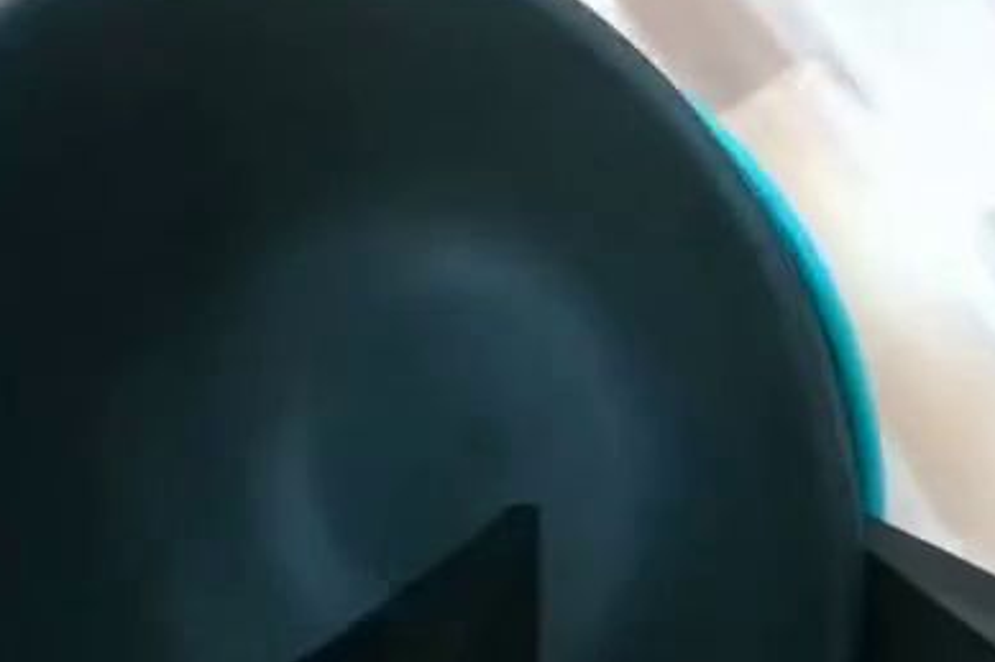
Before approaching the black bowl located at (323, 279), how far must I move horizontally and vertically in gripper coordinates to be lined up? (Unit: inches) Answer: 2.3 inches to the left, then 0.9 inches up.
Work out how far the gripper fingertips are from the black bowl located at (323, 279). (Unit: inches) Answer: 3.0 inches.
